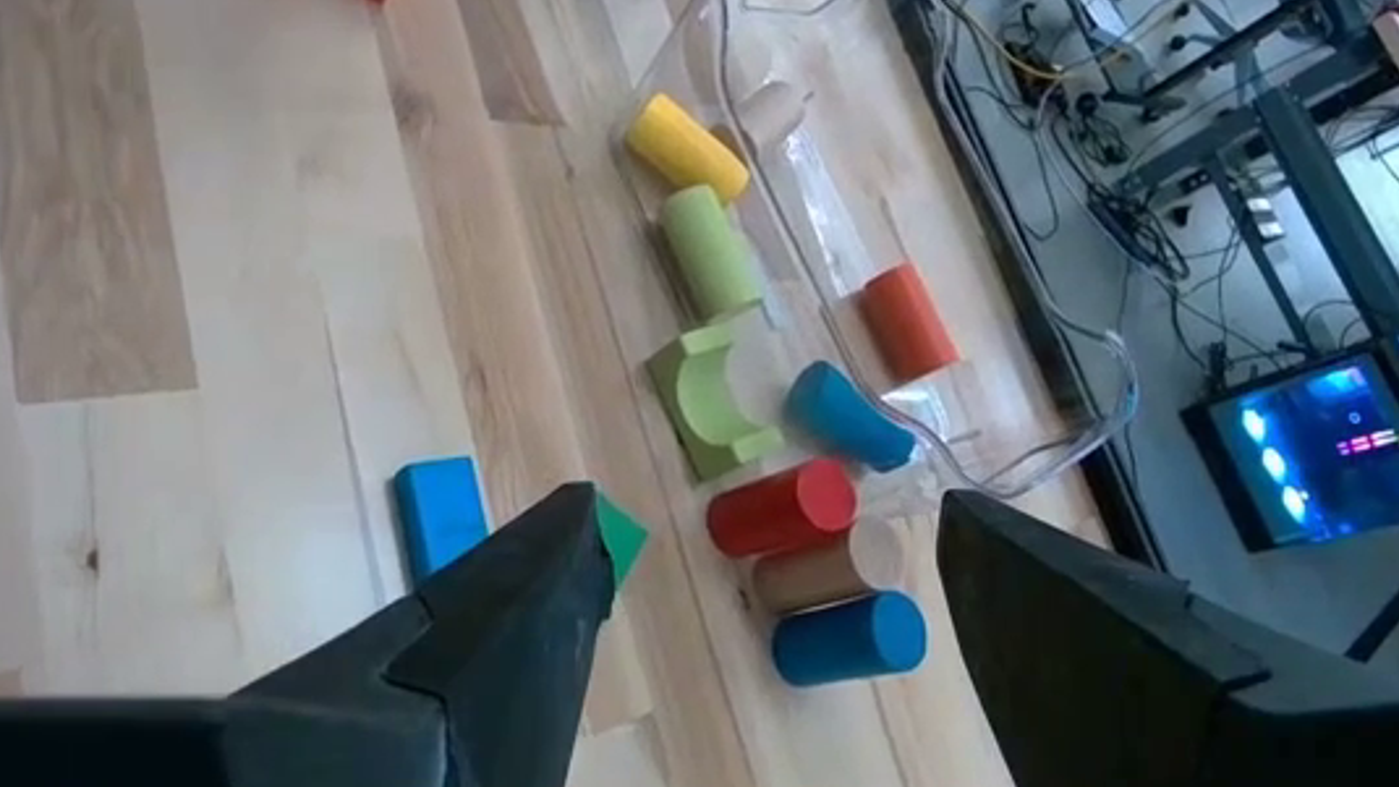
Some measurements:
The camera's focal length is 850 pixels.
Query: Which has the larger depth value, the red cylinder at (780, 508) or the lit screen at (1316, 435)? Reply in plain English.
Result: Between the red cylinder at (780, 508) and the lit screen at (1316, 435), the object deeper in the scene is the lit screen.
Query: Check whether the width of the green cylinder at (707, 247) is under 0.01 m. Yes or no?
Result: no
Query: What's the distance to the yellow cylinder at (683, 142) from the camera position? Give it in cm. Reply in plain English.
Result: The distance between the lens and the yellow cylinder at (683, 142) is 40 cm.
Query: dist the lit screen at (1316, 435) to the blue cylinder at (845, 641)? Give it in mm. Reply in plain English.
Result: The distance separating the lit screen at (1316, 435) and the blue cylinder at (845, 641) is roughly 2752 mm.
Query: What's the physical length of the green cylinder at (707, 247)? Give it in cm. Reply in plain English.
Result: Judging from the image, the green cylinder at (707, 247) is about 6 cm long.
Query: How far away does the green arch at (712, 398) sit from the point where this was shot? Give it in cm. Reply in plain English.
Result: The distance from the camera to the green arch at (712, 398) is 38 cm.
